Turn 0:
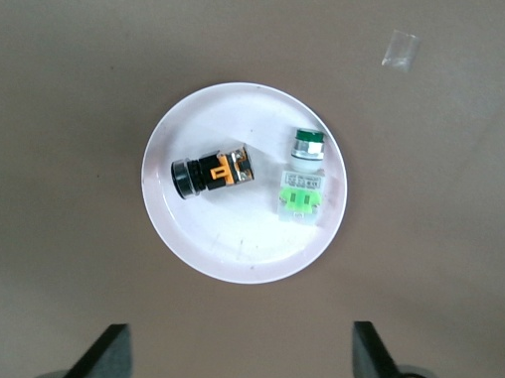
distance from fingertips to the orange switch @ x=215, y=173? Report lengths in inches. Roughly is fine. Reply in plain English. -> Estimated at 7 inches.
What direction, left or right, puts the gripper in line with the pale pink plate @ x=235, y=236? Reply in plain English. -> The pale pink plate @ x=235, y=236? left.
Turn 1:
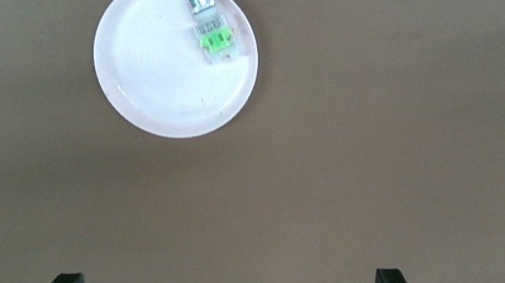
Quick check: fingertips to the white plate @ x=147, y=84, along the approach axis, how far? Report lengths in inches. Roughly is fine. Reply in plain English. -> Close to 16 inches.
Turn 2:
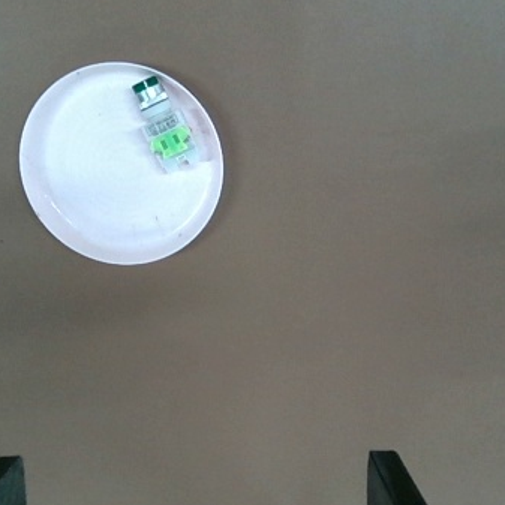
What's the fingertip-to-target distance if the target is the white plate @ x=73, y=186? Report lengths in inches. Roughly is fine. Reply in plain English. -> Around 17 inches to the white plate @ x=73, y=186.
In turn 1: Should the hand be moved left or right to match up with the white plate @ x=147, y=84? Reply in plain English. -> For the white plate @ x=147, y=84, it's left.
